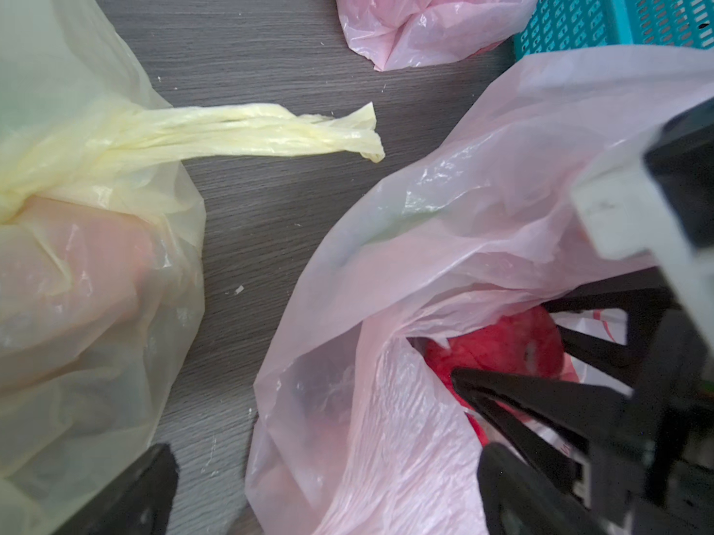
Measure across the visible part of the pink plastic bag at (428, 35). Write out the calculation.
Real size ≈ 15.0 cm
Endpoints: (344, 35), (511, 35)
Apparent size = 511 - 344 = 167 px
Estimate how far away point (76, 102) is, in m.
0.109
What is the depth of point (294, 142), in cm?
14.4
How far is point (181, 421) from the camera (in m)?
0.192
